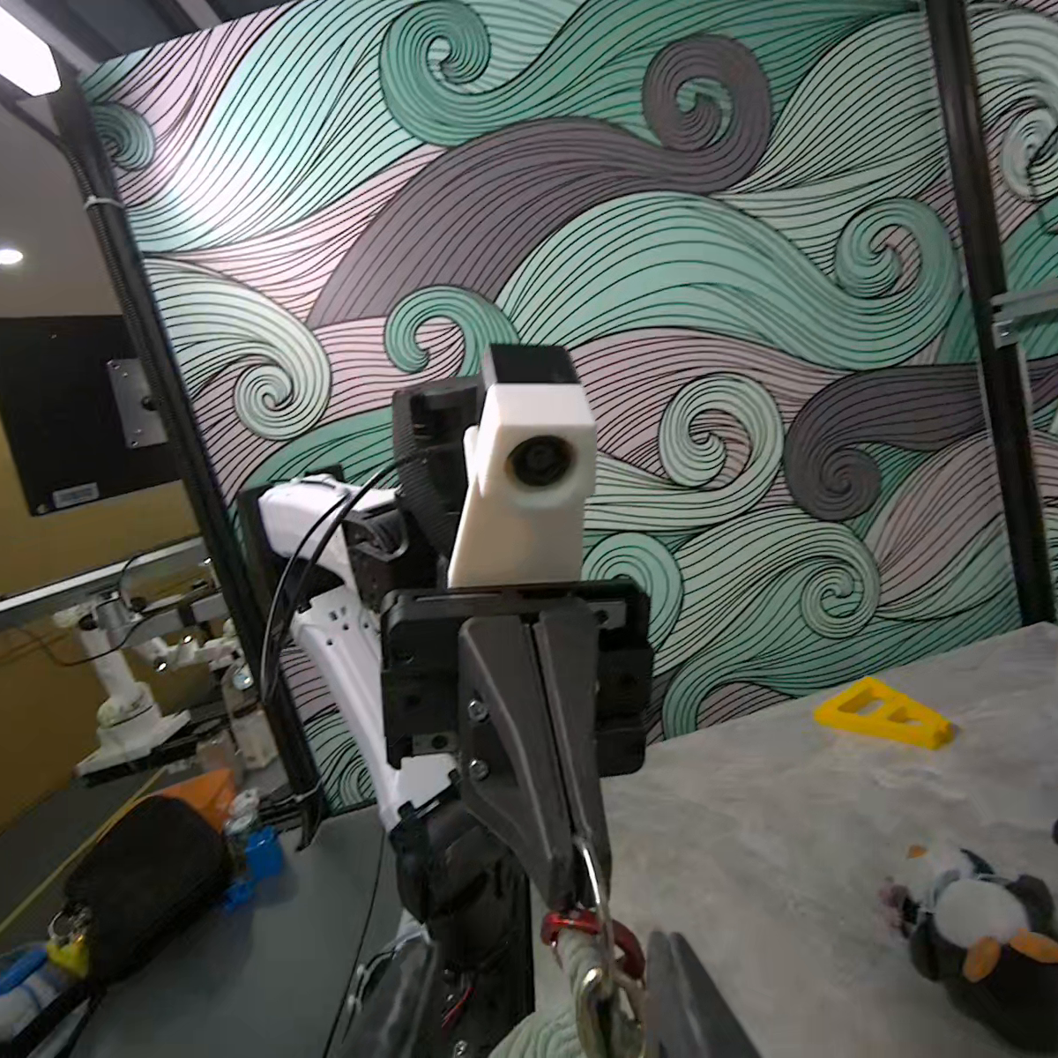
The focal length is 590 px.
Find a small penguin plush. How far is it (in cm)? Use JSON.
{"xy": [974, 920], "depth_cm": 37.7}
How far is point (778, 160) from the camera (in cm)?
74.7
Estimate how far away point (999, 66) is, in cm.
69.8
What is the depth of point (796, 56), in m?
0.728
